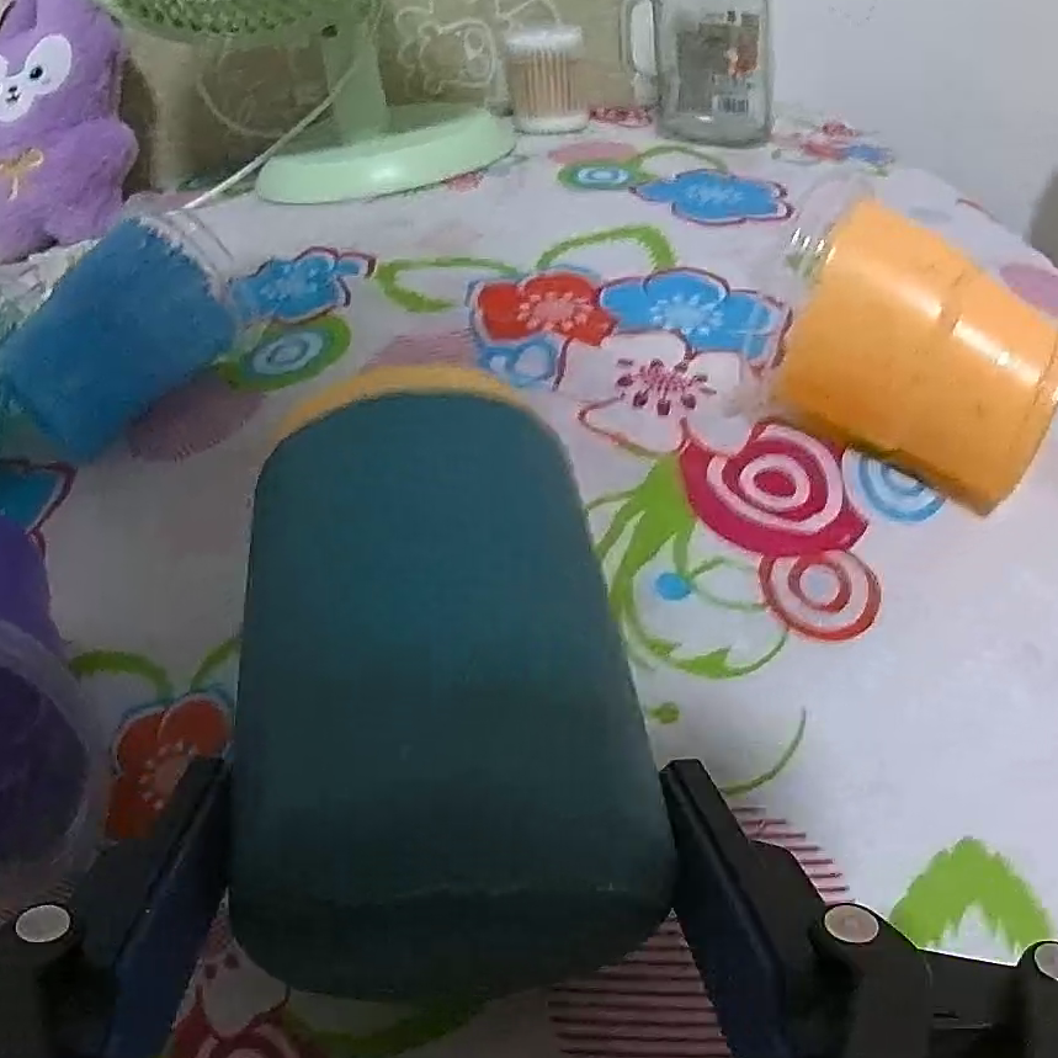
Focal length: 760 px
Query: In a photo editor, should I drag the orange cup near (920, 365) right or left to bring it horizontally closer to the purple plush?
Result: left
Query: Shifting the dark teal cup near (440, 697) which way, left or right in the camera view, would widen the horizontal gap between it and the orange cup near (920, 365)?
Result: left
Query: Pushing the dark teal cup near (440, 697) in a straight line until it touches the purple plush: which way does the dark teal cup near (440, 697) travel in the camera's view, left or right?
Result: left
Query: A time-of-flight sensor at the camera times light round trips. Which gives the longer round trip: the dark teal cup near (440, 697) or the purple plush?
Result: the purple plush
